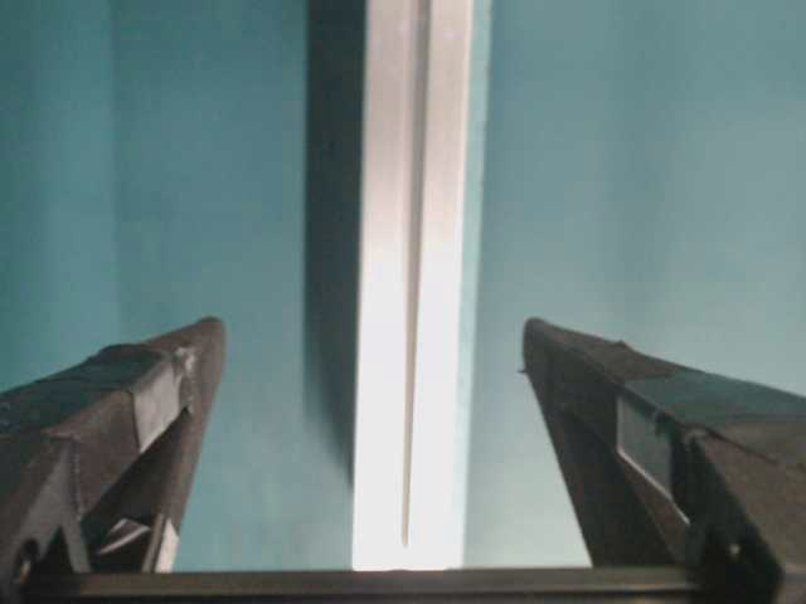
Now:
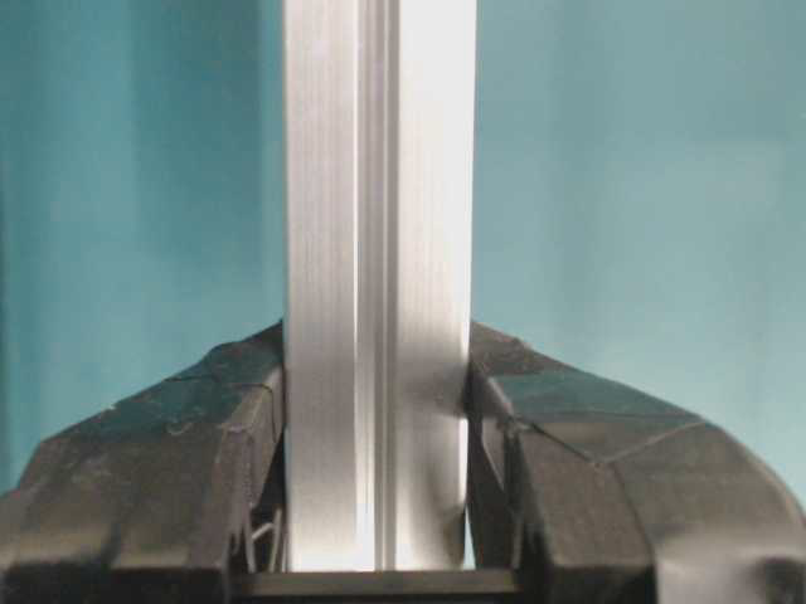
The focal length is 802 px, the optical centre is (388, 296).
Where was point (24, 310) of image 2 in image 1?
out of view
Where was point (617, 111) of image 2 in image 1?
[703, 42]
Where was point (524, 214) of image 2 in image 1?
[580, 172]
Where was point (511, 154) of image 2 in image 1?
[567, 94]
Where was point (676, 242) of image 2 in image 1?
[769, 210]
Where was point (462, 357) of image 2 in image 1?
moved
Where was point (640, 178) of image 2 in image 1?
[728, 128]
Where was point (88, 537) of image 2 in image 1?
moved
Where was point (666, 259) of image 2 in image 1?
[755, 232]
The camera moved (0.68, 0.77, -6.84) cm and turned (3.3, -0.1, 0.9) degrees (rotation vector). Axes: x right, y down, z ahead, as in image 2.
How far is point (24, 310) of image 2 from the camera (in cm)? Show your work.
Same point in image 1: out of view, so can't triangulate
Depth ≈ 34.9 cm
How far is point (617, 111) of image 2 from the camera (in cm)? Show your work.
Same point in image 1: (703, 42)
Lens distortion: small
With the camera's turn undone = (703, 42) rotated by (-3.3, 0.1, -0.9) degrees = (696, 87)
Parallax in x = 696 − 617 = 79 px
Pixels from centre = 696 − 388 = 308 px
Depth = (focal length × move right − pixels from centre × move ahead) / parallax = (802 × 0.68 − 308 × (-6.84)) / 79 = (545.36 − (-2106.72)) / 79 = 2652.08 / 79 = 33.6 cm
